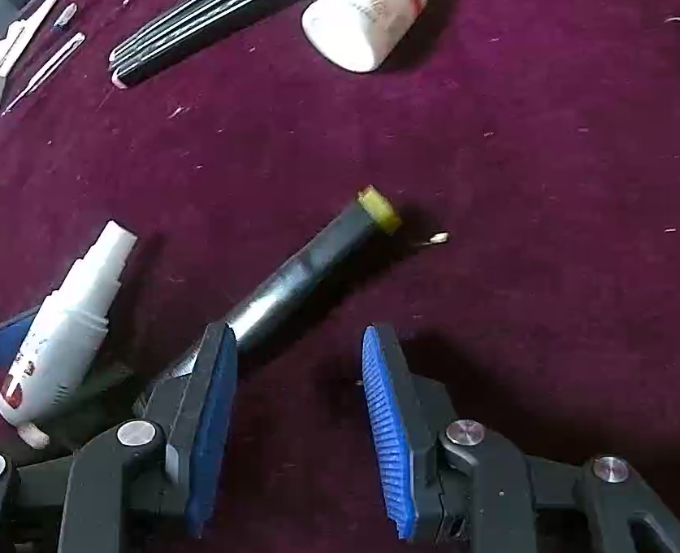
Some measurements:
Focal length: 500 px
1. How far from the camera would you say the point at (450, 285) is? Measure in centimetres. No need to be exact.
14 cm
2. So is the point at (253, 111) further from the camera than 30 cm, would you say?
no
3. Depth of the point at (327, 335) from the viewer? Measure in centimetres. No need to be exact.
15 cm
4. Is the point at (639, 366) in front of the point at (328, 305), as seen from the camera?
yes
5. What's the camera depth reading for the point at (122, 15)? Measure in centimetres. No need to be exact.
36 cm
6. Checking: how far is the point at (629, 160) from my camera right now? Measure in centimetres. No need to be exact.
12 cm
